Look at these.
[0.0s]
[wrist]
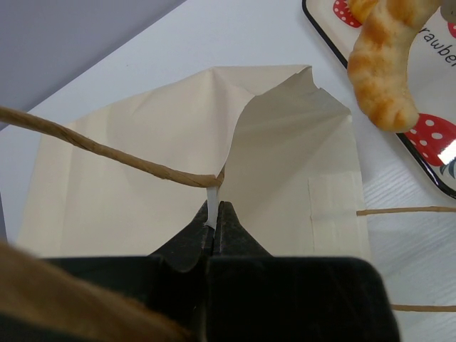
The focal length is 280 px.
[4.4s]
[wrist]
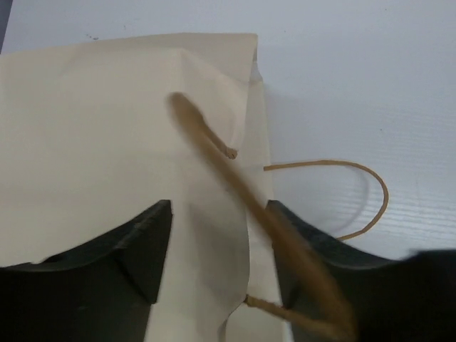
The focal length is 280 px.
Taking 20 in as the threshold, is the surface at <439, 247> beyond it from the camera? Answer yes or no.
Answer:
No.
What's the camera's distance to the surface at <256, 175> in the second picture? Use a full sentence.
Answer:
From where the picture was taken, the surface at <256, 175> in the second picture is about 11.0 in away.
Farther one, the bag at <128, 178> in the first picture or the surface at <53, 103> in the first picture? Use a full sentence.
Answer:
From the camera's viewpoint, the farther of the bag at <128, 178> in the first picture and the surface at <53, 103> in the first picture is the surface at <53, 103> in the first picture.
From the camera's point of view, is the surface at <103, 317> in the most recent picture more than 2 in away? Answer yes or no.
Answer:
Yes.
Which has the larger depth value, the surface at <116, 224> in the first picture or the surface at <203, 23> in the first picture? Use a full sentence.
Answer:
When the surface at <116, 224> in the first picture and the surface at <203, 23> in the first picture are compared by camera distance, the farther is the surface at <203, 23> in the first picture.
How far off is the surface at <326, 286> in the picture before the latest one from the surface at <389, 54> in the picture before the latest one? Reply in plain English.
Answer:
Straight-line distance, the surface at <389, 54> in the picture before the latest one to the surface at <326, 286> in the picture before the latest one: 9.6 in.
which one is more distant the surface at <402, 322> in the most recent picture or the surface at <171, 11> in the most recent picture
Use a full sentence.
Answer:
Depth comparison of the surface at <402, 322> in the most recent picture and the surface at <171, 11> in the most recent picture: the farther is the surface at <171, 11> in the most recent picture.
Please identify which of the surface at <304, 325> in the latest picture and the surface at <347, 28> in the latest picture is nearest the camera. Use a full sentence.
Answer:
Comparing how far the surface at <304, 325> in the latest picture and the surface at <347, 28> in the latest picture are from the camera, the nearer is the surface at <304, 325> in the latest picture.
